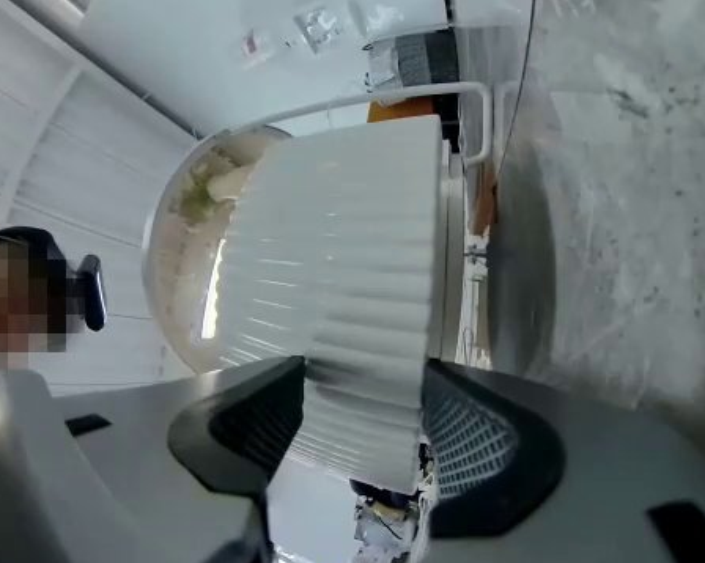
Which is closer to where the photo was taken from, the point at (195, 120) or the point at (436, 32)? Answer in a sentence.
Out of the point at (195, 120) and the point at (436, 32), closest to the camera is the point at (436, 32).
Which is closer to where the photo was taken from, the point at (243, 87) or the point at (236, 143)? Answer in a sentence.
Out of the point at (243, 87) and the point at (236, 143), closest to the camera is the point at (236, 143).
Which is closer to where the photo was taken from, the point at (488, 96) or the point at (380, 114)? Answer in a sentence.
Out of the point at (488, 96) and the point at (380, 114), closest to the camera is the point at (488, 96).
Quick one: depth of the point at (387, 84)? Tell me briefly.
The point at (387, 84) sits 81.9 cm from the camera.
